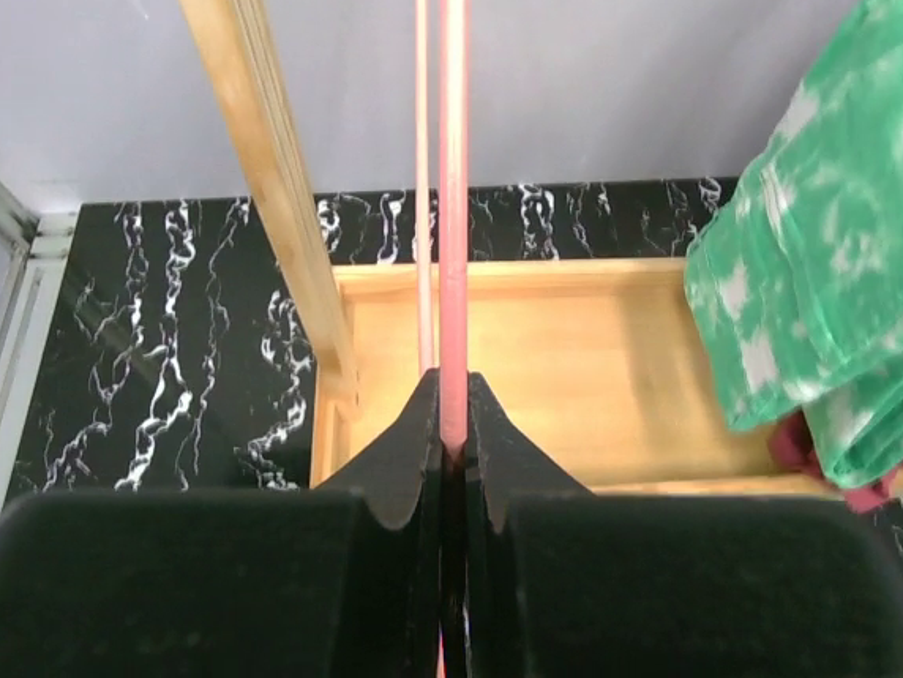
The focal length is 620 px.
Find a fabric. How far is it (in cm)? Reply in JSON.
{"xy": [829, 278], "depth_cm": 35.2}
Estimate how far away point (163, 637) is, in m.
0.029
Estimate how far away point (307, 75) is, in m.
0.556
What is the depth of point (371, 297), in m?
0.618
